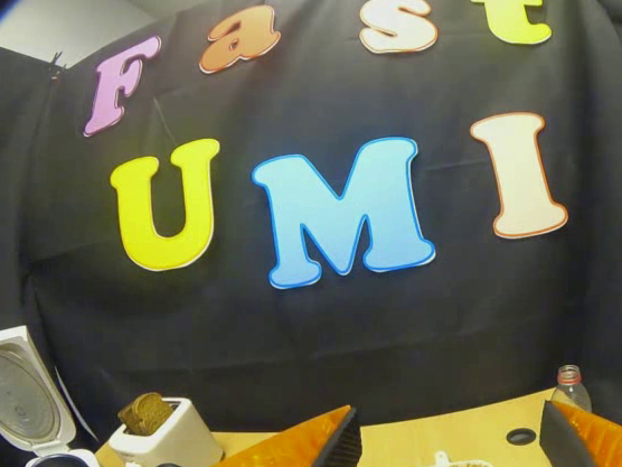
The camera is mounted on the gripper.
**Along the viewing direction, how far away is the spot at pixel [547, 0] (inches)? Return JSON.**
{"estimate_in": 25.6}

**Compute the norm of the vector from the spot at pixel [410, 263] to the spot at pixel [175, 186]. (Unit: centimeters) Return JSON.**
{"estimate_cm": 56.4}

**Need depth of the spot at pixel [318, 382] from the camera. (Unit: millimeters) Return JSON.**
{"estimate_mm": 706}

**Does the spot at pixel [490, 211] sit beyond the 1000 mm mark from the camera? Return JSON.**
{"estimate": false}

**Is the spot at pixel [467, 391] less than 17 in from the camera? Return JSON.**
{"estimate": false}

